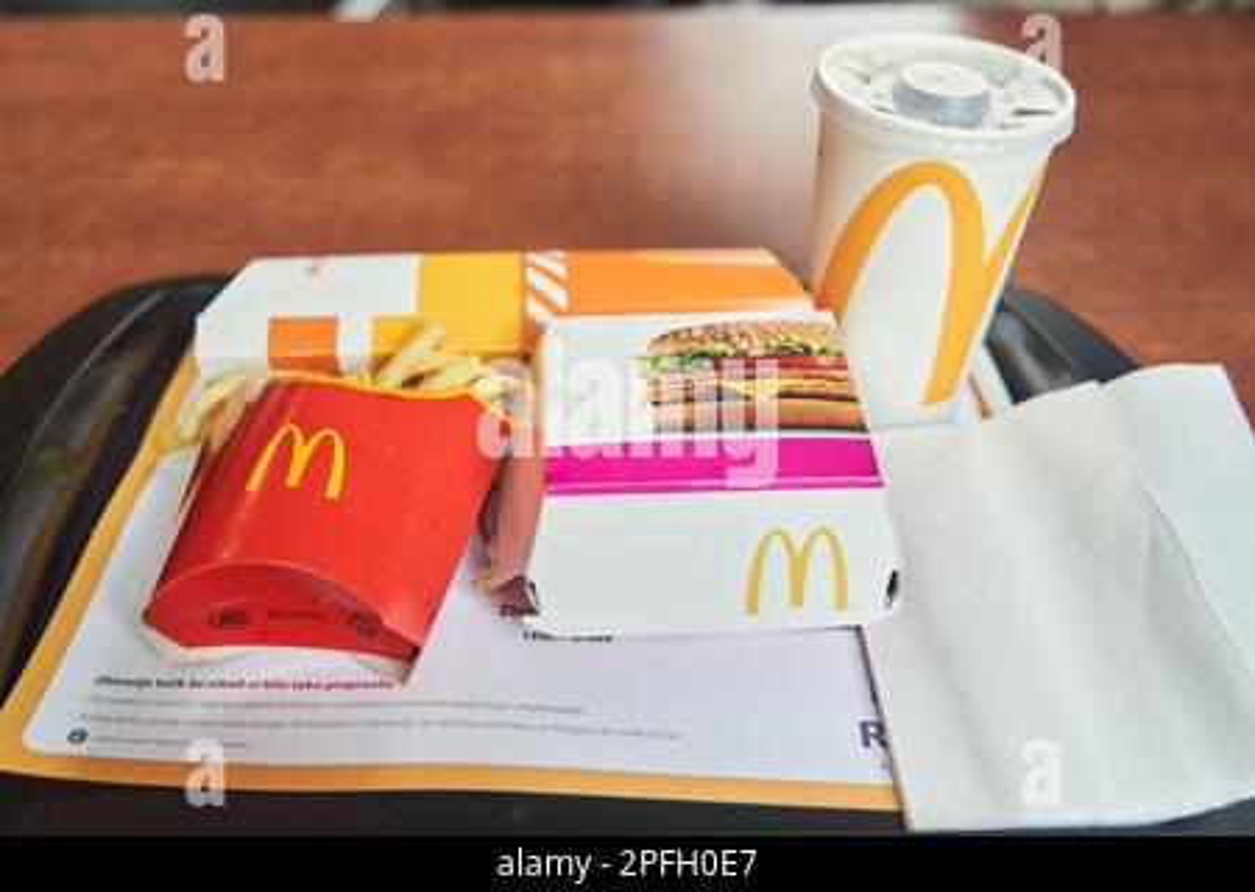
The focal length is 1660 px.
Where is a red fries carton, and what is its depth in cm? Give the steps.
Pixel: (327, 519)
Edges: (151, 628), (503, 416)
Span in the image = sqrt((503 - 151)^2 + (628 - 416)^2) = 411 px
True span ≈ 12.9 cm
Distance = focal length * true span / span in the image = 1660 * 12.9 / 411 = 52.1 cm
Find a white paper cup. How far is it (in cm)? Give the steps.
Pixel: (924, 204)
Edges: (888, 425), (952, 37)
Span in the image = sqrt((952 - 888)^2 + (425 - 37)^2) = 393 px
True span ≈ 13.6 cm
Distance = focal length * true span / span in the image = 1660 * 13.6 / 393 = 57.4 cm
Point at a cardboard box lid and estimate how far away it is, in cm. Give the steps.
Pixel: (464, 299)
Edges: (196, 327), (787, 271)
Span in the image = sqrt((787 - 196)^2 + (327 - 271)^2) = 594 px
True span ≈ 21.7 cm
Distance = focal length * true span / span in the image = 1660 * 21.7 / 594 = 60.6 cm
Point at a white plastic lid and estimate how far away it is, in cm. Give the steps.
Pixel: (944, 93)
Edges: (815, 76), (1075, 112)
Span in the image = sqrt((1075 - 815)^2 + (112 - 76)^2) = 262 px
True span ≈ 8.9 cm
Distance = focal length * true span / span in the image = 1660 * 8.9 / 262 = 56.4 cm
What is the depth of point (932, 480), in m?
0.582
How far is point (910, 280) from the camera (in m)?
0.583
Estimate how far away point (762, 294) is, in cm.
60.3
